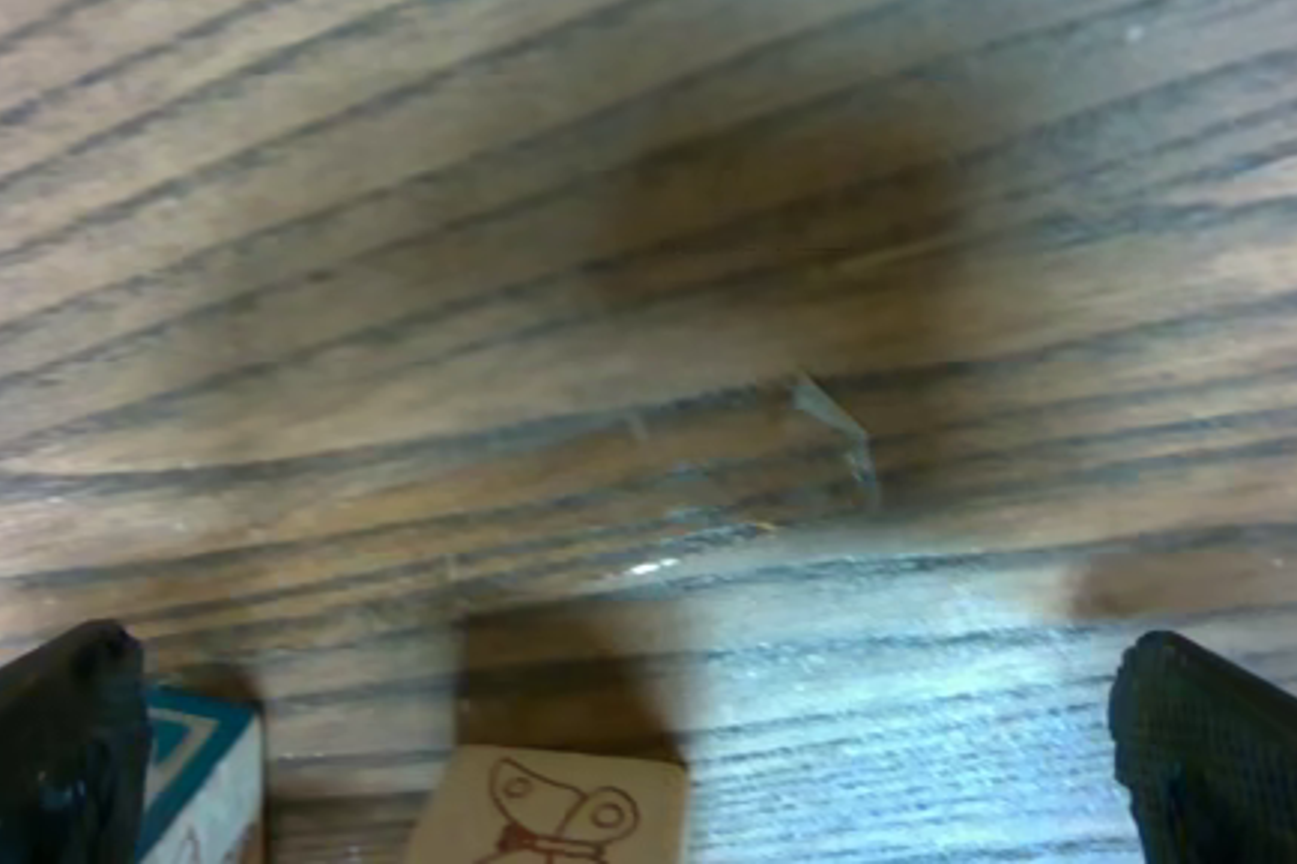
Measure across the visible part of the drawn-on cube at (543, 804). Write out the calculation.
Real size ≈ 3.0 cm
Opposite edges: (428, 804), (685, 804)
Apparent size = 685 − 428 = 257 px
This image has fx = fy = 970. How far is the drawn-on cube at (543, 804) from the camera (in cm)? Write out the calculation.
Distance from the camera = focal length × real size / apparent size = 970 × 3.0 / 257 = 11.3 cm
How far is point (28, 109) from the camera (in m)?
0.108
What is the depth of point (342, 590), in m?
0.118
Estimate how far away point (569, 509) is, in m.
0.111
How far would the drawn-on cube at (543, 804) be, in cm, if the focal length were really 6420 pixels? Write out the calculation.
Distance from the camera = focal length × real size / apparent size = 6420 × 3.0 / 257 = 74.9 cm
